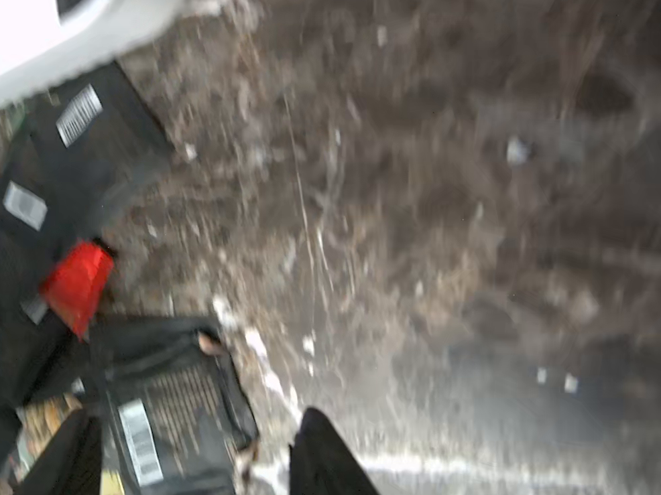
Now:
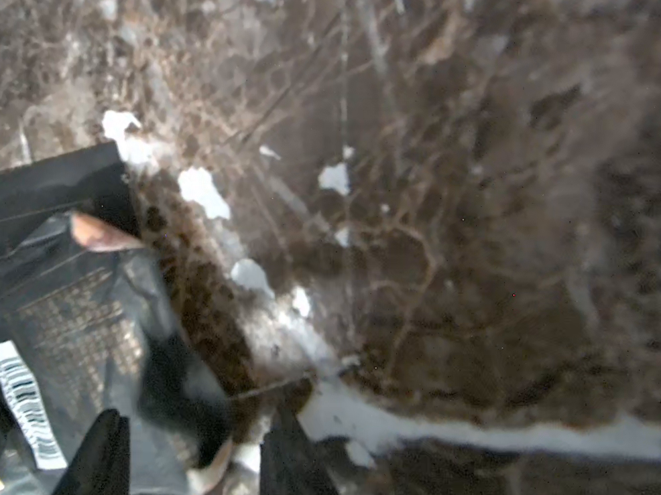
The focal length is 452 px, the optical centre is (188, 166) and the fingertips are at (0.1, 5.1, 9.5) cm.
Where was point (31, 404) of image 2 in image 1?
[143, 444]
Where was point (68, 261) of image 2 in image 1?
[187, 358]
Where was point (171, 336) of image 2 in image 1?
[234, 396]
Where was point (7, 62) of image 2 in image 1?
[169, 264]
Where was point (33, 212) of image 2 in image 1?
[177, 339]
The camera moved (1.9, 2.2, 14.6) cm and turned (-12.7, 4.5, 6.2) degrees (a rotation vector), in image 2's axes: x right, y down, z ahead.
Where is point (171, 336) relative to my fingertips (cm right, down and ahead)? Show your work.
In image 1: (234, 396)
Lens distortion: small, but non-square pixels can throw off triangulation
Depth ≈ 9.6 cm
Right of the camera ≈ -0.3 cm
Down from the camera ≈ 3.4 cm
Offset = (right, down, depth) - fingertips = (-0.3, 3.4, 9.6) - (0.1, 5.1, 9.5) = (-0.4, -1.7, 0.1) cm
Is that point where the fingertips would close? maybe
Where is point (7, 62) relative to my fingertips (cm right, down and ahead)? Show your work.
In image 1: (169, 264)
Lens distortion: small
With the camera's turn undone = (169, 264) rotated by (12.7, -4.5, -6.2) degrees = (139, 166)
Disparity in x = 139 - 7 = 132 px
Pixels from centre = 139 - 188 = -49 px
Depth = (focal length × move right - pixels from centre × move ahead) / disparity = (452 × 1.9 - (-49) × 14.6) / 132 = (858.8 - (-715.4)) / 132 = 1574.2 / 132 = 11.9 cm
Right of the camera = (x - centre x) × depth / focal length = (7 - 188) × 11.9 / 452 = -4.8 cm
Down from the camera = (y - centre y) × depth / focal length = (62 - 166) × 11.9 / 452 = -2.7 cm
Offset = (right, down, depth) - fingertips = (-4.8, -2.7, 11.9) - (0.1, 5.1, 9.5) = (-4.9, -7.8, 2.4) cm
Is that point where the fingertips would close? no
